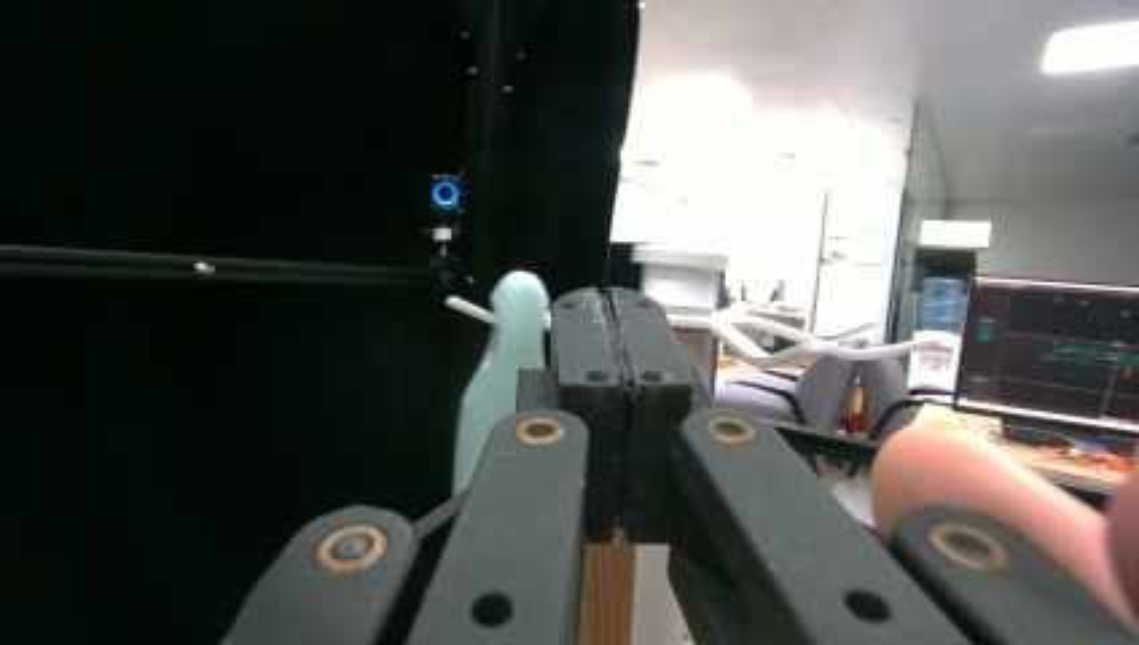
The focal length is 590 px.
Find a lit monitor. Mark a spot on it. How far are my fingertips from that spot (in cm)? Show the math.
Where the fingertips would meet: at (614, 356), depth ≈ 11.2 cm
Lit monitor: at (1054, 356), depth ≈ 140.6 cm
Forward = object depth - fingertip depth = 140.6 - 11.2 = 129.4 cm
Right of the fingertips ≈ 117.2 cm
Down from the fingertips ≈ 7.6 cm
Total distance = √(forward² + right² + down²) = √(129.4² + 117.2² + 7.6²) = 174.8 cm
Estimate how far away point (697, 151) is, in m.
5.00
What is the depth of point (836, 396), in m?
3.00
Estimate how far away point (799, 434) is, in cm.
107.8
